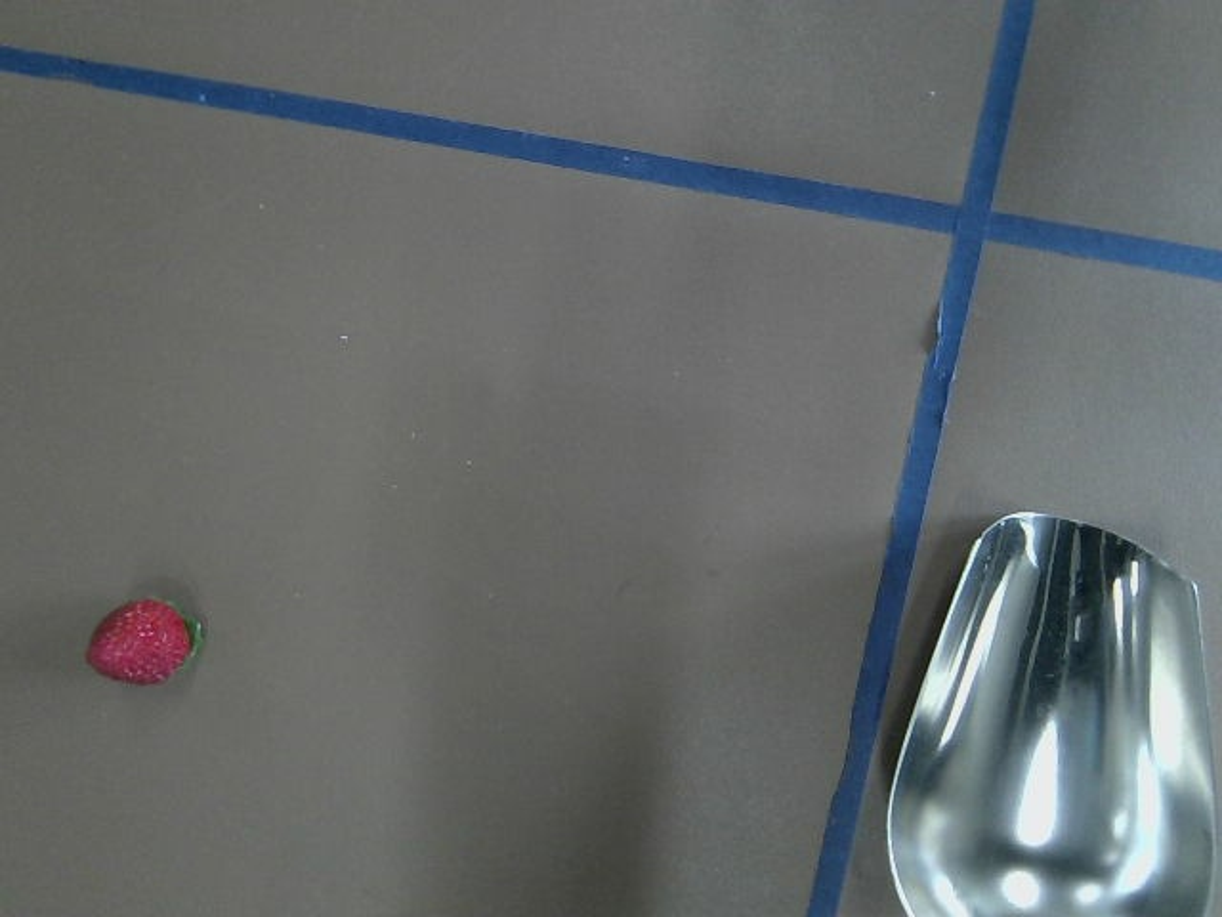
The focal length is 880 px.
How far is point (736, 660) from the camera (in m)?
0.315
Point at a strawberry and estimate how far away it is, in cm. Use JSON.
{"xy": [142, 640], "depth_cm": 31.5}
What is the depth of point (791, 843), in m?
0.313
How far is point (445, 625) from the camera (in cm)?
32.6
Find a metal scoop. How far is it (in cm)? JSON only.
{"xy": [1054, 788], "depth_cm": 28.5}
